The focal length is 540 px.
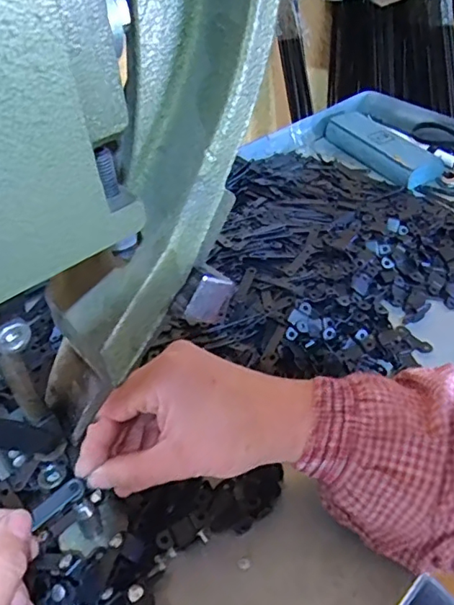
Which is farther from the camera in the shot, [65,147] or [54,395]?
[54,395]

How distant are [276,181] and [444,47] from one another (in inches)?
42.10

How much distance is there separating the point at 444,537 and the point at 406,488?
37mm

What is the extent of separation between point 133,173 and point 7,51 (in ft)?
0.268

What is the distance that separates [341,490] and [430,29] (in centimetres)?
142.3

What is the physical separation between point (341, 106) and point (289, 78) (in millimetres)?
834

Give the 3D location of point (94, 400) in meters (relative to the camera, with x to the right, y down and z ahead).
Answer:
(-0.060, 0.044, 0.258)

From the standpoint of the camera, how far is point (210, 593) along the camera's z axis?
328 millimetres

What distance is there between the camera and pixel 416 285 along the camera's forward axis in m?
0.481

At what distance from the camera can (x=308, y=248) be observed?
0.515 m

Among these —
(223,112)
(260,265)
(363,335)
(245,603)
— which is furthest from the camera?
(260,265)

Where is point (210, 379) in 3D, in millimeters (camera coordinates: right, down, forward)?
(-8, 42, 302)

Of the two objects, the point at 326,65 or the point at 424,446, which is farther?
the point at 326,65

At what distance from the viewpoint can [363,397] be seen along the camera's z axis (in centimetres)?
30.5

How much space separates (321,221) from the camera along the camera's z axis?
549mm

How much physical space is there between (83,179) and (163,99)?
57 millimetres

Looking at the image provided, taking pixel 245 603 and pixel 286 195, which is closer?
pixel 245 603

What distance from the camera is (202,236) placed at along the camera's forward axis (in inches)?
8.29

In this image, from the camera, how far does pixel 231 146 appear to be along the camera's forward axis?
0.198m

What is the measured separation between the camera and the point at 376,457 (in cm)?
29.0

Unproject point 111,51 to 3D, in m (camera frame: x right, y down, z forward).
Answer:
(-0.034, -0.074, 0.154)

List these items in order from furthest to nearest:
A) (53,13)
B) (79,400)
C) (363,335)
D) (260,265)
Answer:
(260,265) > (363,335) > (79,400) > (53,13)

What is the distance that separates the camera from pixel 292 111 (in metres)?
1.506
